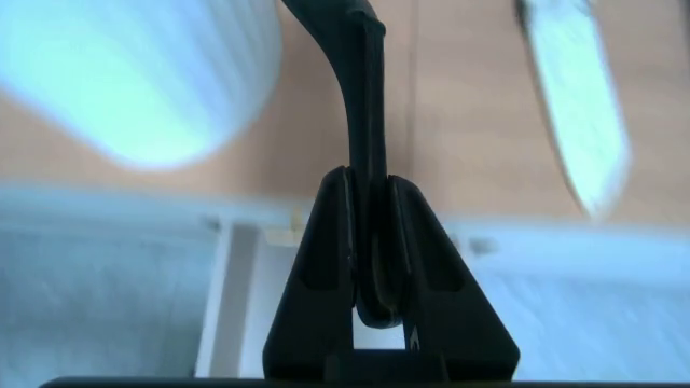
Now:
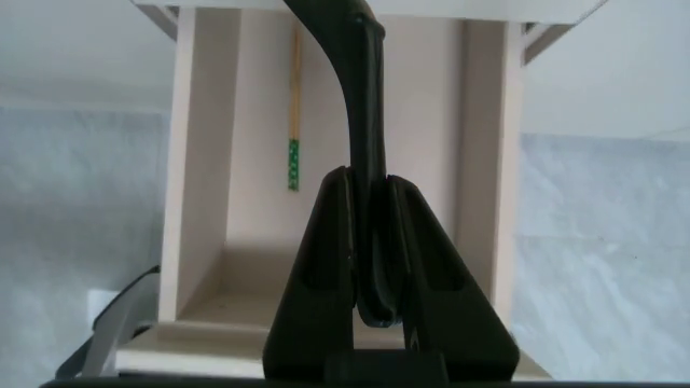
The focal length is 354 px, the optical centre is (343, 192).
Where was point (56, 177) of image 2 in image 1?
[86, 293]
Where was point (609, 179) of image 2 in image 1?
[586, 310]
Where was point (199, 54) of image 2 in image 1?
[234, 241]
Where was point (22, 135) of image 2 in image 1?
[63, 254]
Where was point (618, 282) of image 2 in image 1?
out of view
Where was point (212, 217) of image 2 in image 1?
[231, 366]
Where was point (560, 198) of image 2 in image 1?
[542, 327]
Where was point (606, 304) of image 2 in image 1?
out of view
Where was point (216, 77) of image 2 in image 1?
[243, 250]
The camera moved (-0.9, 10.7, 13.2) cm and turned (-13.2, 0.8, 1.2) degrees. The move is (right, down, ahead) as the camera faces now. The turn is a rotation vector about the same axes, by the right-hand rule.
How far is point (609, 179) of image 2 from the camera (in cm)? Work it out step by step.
Same point in image 1: (586, 310)
Lens distortion: small
Corrected for the turn = (586, 310) rotated by (13.2, -0.8, -1.2) degrees = (569, 219)
Parallax in x = 569 - 609 = -40 px
Pixels from centre = 569 - 343 = 226 px
Depth = (focal length × move right - pixels from centre × move ahead) / parallax = (354 × (-0.9) - 226 × 13.2) / (-40) = (-318.6 - 2983.2) / (-40) = -3301.8 / (-40) = 82.5 cm
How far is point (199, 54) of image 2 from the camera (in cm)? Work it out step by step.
Same point in image 1: (234, 241)
Lens distortion: small
Corrected for the turn = (234, 241) rotated by (13.2, -0.8, -1.2) degrees = (229, 161)
Parallax in y = 161 - 54 = 107 px
Pixels from centre = 161 - 192 = -31 px
Depth = (focal length × move down - pixels from centre × move ahead) / parallax = (354 × 10.7 - (-31) × 13.2) / 107 = (3787.8 - (-409.2)) / 107 = 4197 / 107 = 39.2 cm
